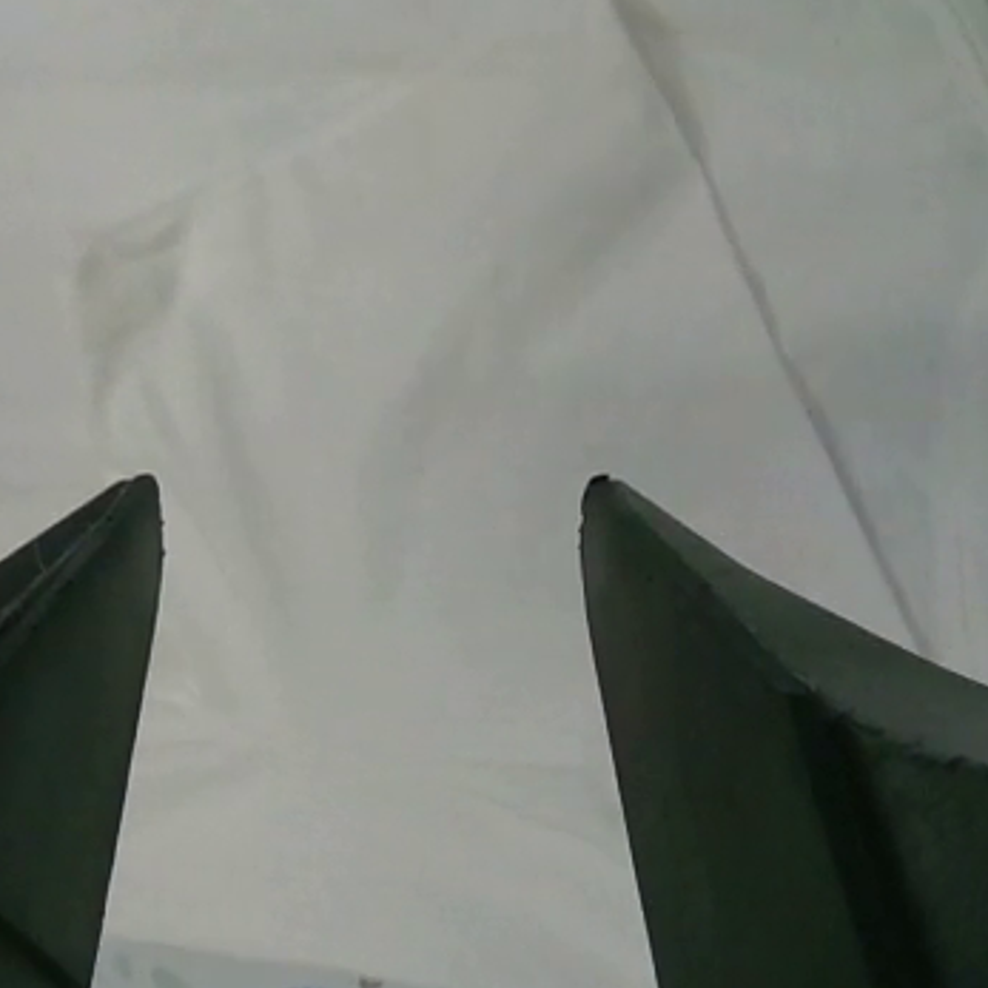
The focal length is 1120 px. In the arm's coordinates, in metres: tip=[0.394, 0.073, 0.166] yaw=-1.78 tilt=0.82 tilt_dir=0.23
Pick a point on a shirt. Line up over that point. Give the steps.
Shirt: pixel (300, 155)
Going straight down, the gripper lands at: (620, 357)
Gap right in the image ≈ -0.090 m
Gap up in the image ≈ 0.052 m
Image right, in the arm's axes = (cos(yaw), sin(yaw)) = (cos(-1.78), sin(-1.78)) = (-0.208, -0.978)
Image up, in the arm's axes = (-sin(yaw), cos(yaw)) = (0.978, -0.208)
Move = gap right * image right + gap up * image up = -0.090 * (-0.208, -0.978) + 0.052 * (0.978, -0.208) = (0.070, 0.077) m
Target = tip + move = (0.394, 0.073) + (0.070, 0.077) = (0.464, 0.150) m
Length of the move = sqrt(0.070^2 + 0.077^2) = 0.104 m
Lined up before the move (within 0.02 m)? 0.104 >= 0.02, so no
